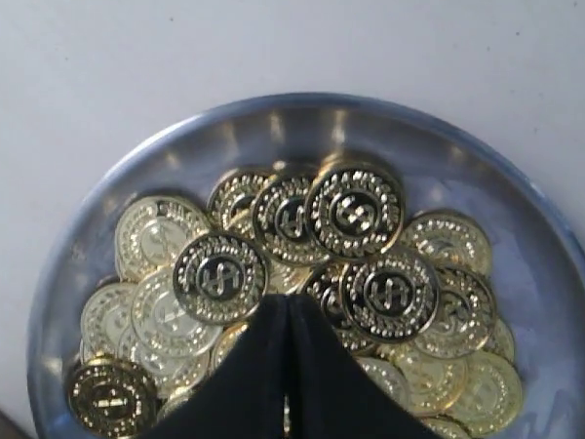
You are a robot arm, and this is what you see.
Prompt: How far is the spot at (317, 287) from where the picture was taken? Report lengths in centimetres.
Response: It's roughly 17.2 centimetres from the lens.

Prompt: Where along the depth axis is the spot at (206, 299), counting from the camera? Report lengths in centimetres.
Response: About 17.3 centimetres from the camera.

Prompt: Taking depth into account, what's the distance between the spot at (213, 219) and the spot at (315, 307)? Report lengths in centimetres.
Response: Just about 7.3 centimetres.

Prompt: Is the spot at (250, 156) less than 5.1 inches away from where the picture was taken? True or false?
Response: false

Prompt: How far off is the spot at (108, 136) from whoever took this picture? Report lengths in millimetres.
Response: Looks like 172 millimetres.

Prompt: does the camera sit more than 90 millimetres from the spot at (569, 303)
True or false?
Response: true

